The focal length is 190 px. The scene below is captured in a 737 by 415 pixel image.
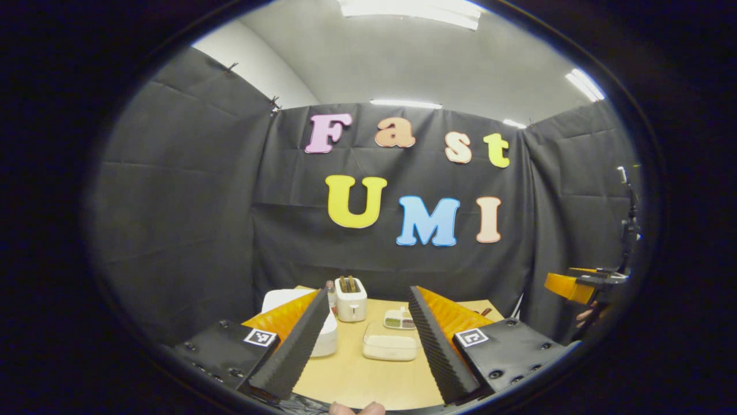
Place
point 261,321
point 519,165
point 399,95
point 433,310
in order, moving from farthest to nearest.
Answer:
1. point 399,95
2. point 519,165
3. point 433,310
4. point 261,321

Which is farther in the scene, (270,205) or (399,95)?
(399,95)

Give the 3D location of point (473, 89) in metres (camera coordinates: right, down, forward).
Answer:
(1.580, -2.071, 1.859)

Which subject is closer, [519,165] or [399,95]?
[519,165]

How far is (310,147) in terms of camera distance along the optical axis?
116.5 centimetres

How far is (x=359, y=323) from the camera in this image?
725 mm

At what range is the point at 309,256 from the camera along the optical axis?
42.62 inches

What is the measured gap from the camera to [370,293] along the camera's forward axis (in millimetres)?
1049

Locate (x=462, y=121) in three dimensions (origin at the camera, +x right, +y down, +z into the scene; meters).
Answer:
(0.675, -0.728, 1.061)

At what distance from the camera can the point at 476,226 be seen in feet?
3.290

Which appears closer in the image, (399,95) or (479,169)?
(479,169)

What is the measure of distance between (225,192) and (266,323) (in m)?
1.132

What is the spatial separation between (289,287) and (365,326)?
2.122 feet

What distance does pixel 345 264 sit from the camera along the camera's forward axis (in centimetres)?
106.9

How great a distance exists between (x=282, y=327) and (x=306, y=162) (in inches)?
48.00

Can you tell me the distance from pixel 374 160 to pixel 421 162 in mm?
292

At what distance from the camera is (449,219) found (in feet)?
3.383

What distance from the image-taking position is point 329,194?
1102 mm

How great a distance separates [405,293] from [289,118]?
5.547 ft

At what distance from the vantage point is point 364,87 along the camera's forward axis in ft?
7.797

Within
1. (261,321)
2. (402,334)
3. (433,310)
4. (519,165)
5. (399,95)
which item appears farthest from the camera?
(399,95)

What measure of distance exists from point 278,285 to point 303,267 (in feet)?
0.883

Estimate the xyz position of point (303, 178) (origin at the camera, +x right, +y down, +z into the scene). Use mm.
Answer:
(-435, -231, 1137)
